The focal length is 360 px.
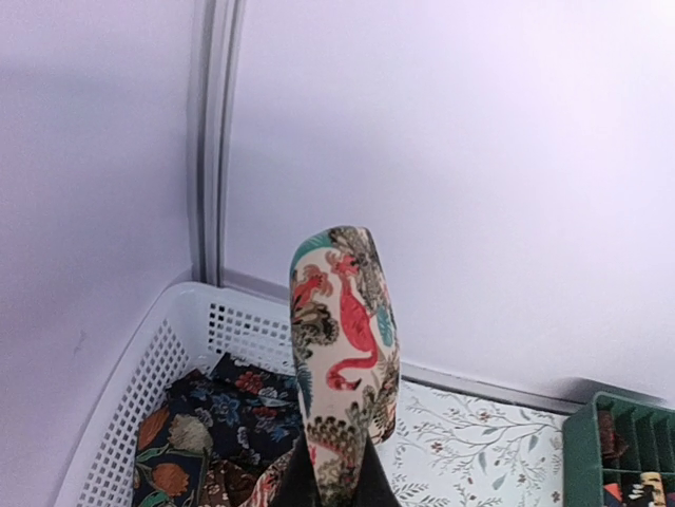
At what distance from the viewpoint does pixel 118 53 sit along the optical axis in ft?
0.558

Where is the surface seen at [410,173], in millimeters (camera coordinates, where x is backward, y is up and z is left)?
(-306, 65, -67)

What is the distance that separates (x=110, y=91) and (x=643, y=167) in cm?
42.6

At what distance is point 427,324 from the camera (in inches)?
16.87

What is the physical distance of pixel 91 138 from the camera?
179mm

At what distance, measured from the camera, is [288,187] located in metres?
0.343

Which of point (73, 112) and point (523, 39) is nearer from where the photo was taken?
point (73, 112)

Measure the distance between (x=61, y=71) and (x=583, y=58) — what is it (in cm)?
34.3

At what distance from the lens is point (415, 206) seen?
0.328m

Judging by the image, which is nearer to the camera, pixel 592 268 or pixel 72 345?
pixel 72 345

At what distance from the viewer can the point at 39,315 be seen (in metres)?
0.171

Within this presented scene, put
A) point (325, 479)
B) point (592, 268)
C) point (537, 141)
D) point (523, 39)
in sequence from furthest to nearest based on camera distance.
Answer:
point (592, 268) → point (537, 141) → point (523, 39) → point (325, 479)

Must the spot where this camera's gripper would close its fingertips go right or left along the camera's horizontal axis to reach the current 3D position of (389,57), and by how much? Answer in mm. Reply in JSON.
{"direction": "right", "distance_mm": 42}

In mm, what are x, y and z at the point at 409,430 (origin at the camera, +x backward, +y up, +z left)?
(-410, -231, -96)

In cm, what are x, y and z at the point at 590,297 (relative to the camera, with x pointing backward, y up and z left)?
(-34.6, -5.7, -30.0)

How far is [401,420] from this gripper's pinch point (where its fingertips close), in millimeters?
377

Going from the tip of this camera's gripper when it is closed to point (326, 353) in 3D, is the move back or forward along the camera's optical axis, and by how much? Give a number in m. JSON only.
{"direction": "back", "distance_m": 0.020}

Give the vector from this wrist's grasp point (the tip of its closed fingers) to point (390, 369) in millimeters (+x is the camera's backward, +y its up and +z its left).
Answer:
(13, 23, -13)

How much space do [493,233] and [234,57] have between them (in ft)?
0.936

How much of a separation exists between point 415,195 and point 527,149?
11.1 centimetres

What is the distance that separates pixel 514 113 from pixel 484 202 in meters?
0.088

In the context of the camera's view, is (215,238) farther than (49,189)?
Yes

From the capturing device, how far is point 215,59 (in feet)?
0.838

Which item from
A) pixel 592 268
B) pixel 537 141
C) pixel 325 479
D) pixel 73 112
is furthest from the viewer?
pixel 592 268

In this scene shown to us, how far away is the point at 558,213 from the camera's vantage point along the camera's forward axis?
0.294m

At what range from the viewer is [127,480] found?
26.3 centimetres

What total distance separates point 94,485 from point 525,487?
50.7 cm
